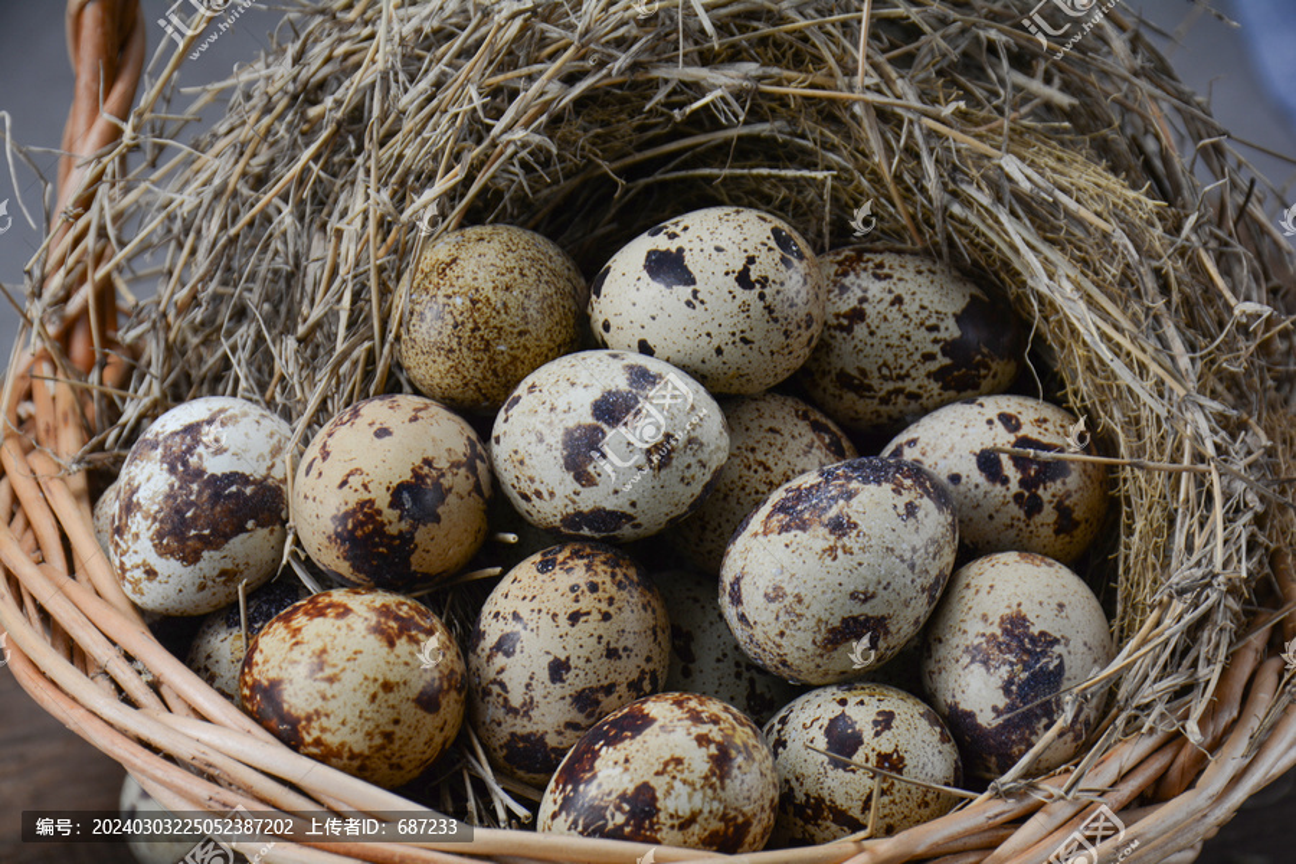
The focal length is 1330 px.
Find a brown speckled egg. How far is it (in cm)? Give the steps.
Location: (560, 653)
Edge pixels: (491, 762), (627, 558)
Apparent size = sqrt((627 - 491)^2 + (762 - 558)^2) = 245 px
Real size: about 3.1 cm
Depth = focal length * real size / apparent size = 1330 * 3.1 / 245 = 16.8 cm
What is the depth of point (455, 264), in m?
0.187
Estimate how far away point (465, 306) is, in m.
0.184
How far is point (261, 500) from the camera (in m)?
0.182
